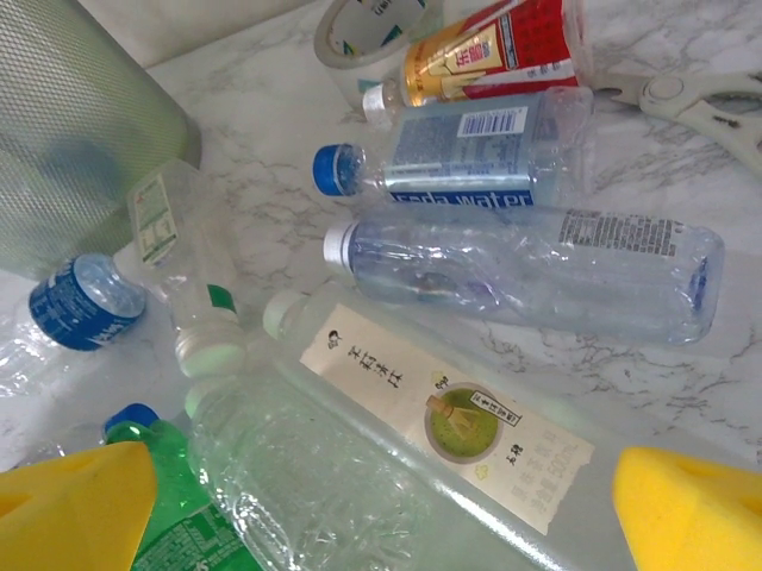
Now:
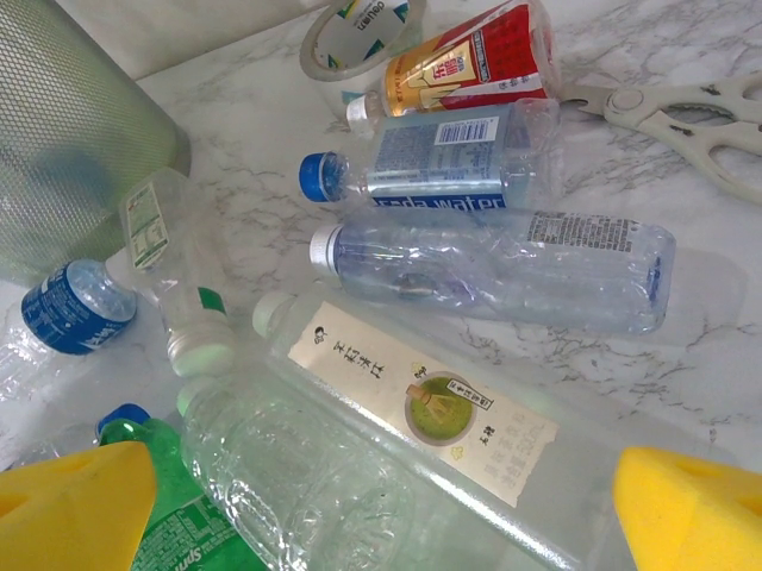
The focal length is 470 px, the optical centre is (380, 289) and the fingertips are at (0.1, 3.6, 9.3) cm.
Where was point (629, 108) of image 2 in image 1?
[667, 98]
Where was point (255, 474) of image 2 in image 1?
[265, 488]
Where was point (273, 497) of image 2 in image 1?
[283, 515]
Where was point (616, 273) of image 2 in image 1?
[657, 278]
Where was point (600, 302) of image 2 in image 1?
[638, 310]
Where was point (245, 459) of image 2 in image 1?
[255, 471]
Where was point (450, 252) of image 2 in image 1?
[474, 253]
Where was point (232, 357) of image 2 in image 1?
[242, 359]
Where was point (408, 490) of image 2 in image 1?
[427, 509]
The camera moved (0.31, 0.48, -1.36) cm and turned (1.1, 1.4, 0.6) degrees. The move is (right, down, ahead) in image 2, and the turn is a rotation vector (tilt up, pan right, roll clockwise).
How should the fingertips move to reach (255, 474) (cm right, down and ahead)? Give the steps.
Match in image 1: (265, 488)
Lens distortion: small
With the camera's turn undone = (265, 488) rotated by (-1.1, -1.4, -0.6) degrees = (254, 501)
Parallax in y = 501 − 474 = 27 px
Pixels from centre = 501 − 289 = 212 px
Depth = (focal length × move down − pixels from centre × move ahead) / parallax = (470 × 0.48 − 212 × (-1.36)) / 27 = (225.6 − (-288.32)) / 27 = 513.92 / 27 = 19.0 cm
Right of the camera = (x − centre x) × depth / focal length = (255 − 380) × 19.0 / 470 = -5.1 cm
Down from the camera = (y − centre y) × depth / focal length = (474 − 289) × 19.0 / 470 = 7.5 cm
From the fingertips = (right, down, depth) − fingertips = (-5.1, 7.5, 19.0) − (0.1, 3.6, 9.3) = (-5.2, 3.9, 9.7) cm
Between the fingers? no
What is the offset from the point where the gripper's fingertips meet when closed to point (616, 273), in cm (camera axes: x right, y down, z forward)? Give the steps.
Match in image 1: (657, 278)
Lens distortion: small
With the camera's turn undone = (657, 278) rotated by (-1.1, -1.4, -0.6) degrees = (642, 284)
Parallax in x = 642 − 616 = 26 px
Pixels from centre = 642 − 380 = 262 px
Depth = (focal length × move right − pixels from centre × move ahead) / parallax = (470 × 0.31 − 262 × (-1.36)) / 26 = (145.7 − (-356.32)) / 26 = 502.02 / 26 = 19.3 cm
Right of the camera = (x − centre x) × depth / focal length = (616 − 380) × 19.3 / 470 = 9.7 cm
Down from the camera = (y − centre y) × depth / focal length = (273 − 289) × 19.3 / 470 = -0.7 cm
From the fingertips = (right, down, depth) − fingertips = (9.7, -0.7, 19.3) − (0.1, 3.6, 9.3) = (9.6, -4.3, 10.0) cm
Between the fingers? no
